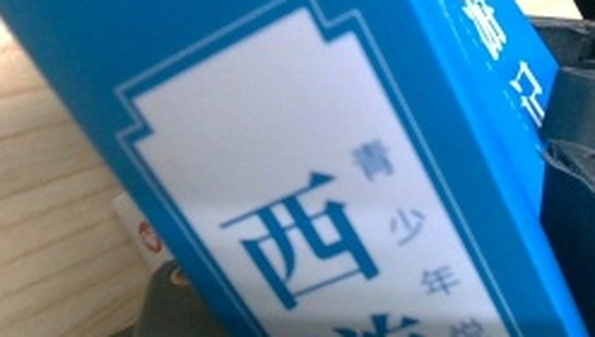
How far away does the spot at pixel x=121, y=265 sit from the point where this was shot? Measure in cm. A rough figure will do. Don't use digits. Answer: eleven centimetres
Calculate the distance from the spot at pixel x=95, y=239 to the spot at pixel x=51, y=140. Measure in cm. A rough figure will do. Don't use digits. Answer: two centimetres
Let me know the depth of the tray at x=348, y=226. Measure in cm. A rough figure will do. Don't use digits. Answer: tray not visible
Can you see the blue book? (Y/N) Answer: Y
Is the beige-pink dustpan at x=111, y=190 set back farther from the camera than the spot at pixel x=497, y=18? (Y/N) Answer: can't see any beige-pink dustpan
